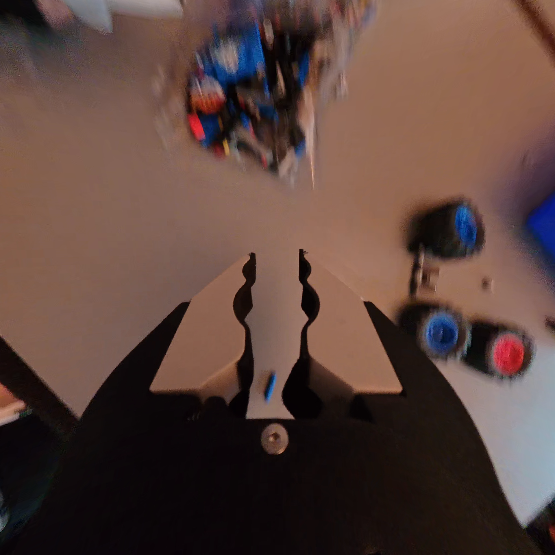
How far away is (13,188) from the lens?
191 millimetres

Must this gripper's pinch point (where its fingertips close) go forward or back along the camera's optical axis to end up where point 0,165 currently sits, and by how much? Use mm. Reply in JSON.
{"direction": "forward", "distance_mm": 38}

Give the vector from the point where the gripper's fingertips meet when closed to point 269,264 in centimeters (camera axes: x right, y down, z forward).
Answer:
(-0.8, 0.3, 6.1)

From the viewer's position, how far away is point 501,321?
23.6 cm

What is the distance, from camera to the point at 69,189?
196 mm

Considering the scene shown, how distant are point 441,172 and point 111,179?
0.308 m

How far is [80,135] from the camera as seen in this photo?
0.647 feet

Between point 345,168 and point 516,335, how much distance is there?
0.713ft

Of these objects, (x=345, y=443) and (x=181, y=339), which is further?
(x=181, y=339)

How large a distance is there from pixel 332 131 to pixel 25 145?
26.4cm

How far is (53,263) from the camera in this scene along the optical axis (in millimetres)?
194

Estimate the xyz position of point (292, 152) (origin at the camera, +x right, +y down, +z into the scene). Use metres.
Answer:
(0.013, -0.112, 0.208)

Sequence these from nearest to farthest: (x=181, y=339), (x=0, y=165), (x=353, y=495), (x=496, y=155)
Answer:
1. (x=353, y=495)
2. (x=181, y=339)
3. (x=0, y=165)
4. (x=496, y=155)

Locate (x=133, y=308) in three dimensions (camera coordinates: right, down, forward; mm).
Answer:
(-124, 27, 201)

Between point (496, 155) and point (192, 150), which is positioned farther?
point (496, 155)

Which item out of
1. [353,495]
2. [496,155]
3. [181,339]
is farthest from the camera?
[496,155]

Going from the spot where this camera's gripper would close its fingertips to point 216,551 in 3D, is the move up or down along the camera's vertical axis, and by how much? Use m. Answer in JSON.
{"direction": "down", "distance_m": 0.058}

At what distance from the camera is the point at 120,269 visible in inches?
7.87

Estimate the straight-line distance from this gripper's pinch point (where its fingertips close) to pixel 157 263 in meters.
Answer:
0.117

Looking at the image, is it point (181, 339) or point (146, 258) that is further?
point (146, 258)

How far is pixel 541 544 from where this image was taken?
0.437m

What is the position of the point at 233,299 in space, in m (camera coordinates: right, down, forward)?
(-0.018, 0.009, 0.094)

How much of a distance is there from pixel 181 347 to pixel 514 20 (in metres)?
0.434

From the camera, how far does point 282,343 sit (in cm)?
21.4

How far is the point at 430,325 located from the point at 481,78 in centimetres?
25.8

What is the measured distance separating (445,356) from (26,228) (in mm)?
370

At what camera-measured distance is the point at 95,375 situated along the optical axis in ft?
0.646
